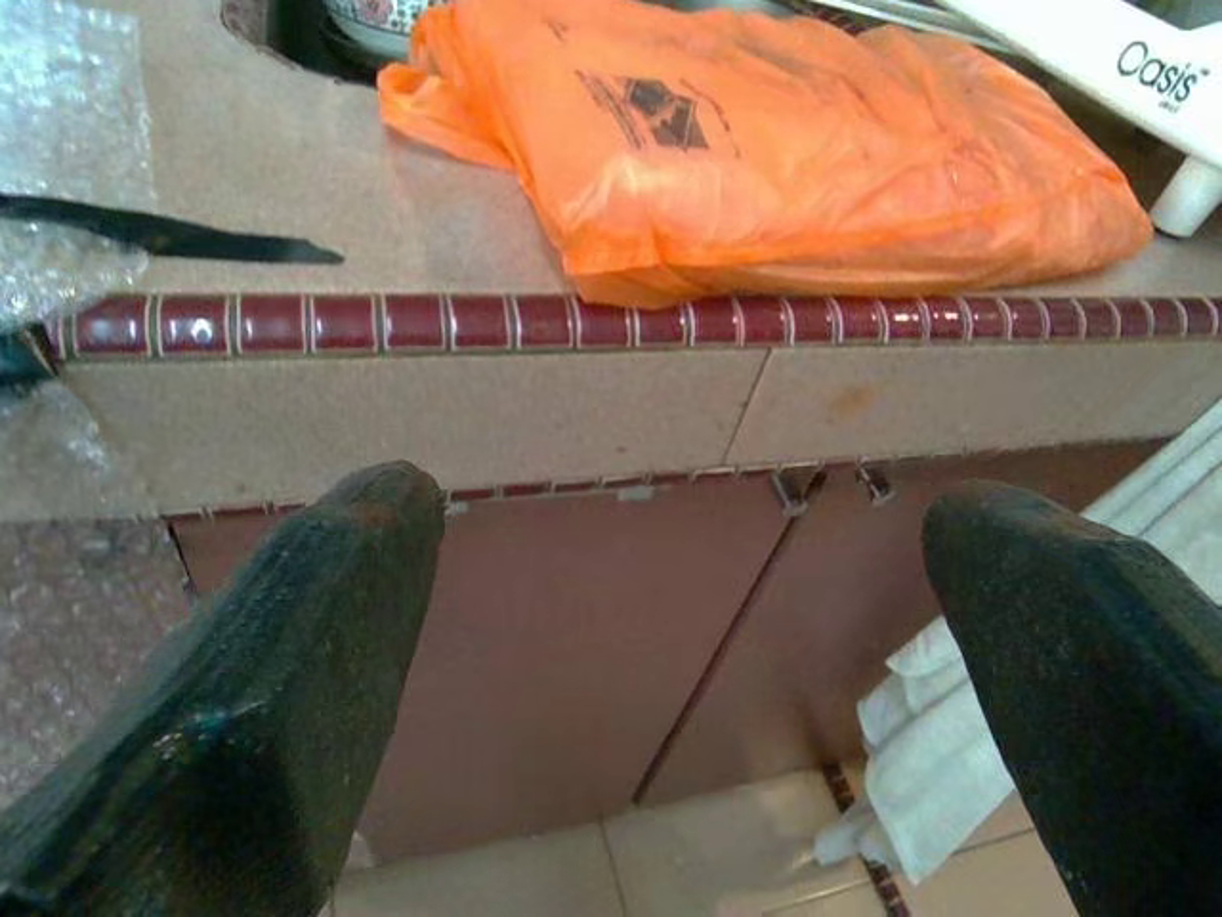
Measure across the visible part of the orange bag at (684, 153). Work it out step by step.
Real span ≈ 28.3 cm
Edge pixels: (443, 153), (1104, 153)
Span in pixels = 1104 - 443 = 661 px
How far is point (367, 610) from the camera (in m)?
0.07
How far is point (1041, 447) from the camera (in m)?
0.39
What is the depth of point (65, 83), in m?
0.24
